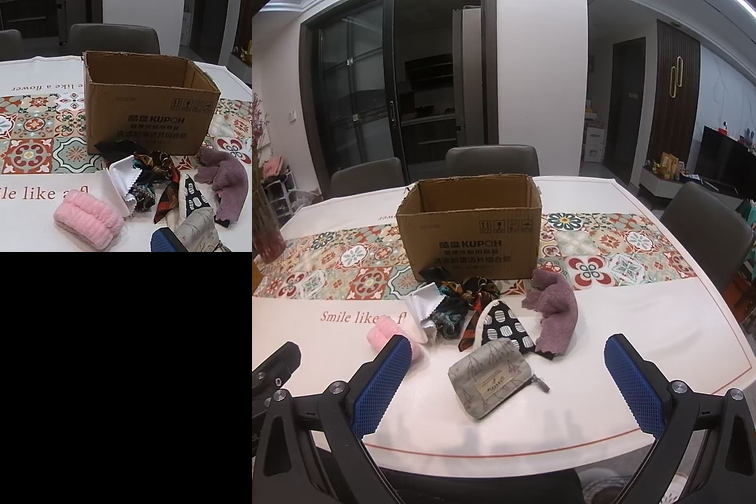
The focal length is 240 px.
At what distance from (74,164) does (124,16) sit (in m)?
1.450

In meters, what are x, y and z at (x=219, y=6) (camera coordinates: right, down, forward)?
(1.489, -1.736, 2.953)

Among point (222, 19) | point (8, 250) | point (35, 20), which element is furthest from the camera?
point (35, 20)

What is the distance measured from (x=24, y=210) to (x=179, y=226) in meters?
0.238

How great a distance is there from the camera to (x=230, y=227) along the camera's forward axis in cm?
36.1

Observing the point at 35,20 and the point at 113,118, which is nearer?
the point at 113,118

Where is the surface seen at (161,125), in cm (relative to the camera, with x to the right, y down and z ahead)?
(6.4, -0.2, 42.5)

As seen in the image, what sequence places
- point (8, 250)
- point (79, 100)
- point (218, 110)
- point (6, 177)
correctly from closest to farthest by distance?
point (8, 250)
point (6, 177)
point (79, 100)
point (218, 110)

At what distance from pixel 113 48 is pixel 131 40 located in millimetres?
83

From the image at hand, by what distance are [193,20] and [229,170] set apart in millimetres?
3926

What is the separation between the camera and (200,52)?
3683mm

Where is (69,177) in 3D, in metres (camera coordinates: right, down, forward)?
(-0.099, 0.090, 0.398)

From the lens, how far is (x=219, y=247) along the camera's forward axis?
325mm

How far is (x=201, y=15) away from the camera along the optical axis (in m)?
3.518

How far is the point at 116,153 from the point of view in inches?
16.38

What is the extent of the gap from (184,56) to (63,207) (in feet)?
11.643

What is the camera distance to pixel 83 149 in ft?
1.513

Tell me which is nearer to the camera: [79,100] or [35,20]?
[79,100]

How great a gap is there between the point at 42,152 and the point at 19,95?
26.0 centimetres

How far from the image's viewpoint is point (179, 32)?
172.4 cm

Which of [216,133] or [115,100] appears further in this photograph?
[216,133]

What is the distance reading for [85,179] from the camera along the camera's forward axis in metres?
0.398

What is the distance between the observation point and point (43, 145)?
17.84 inches
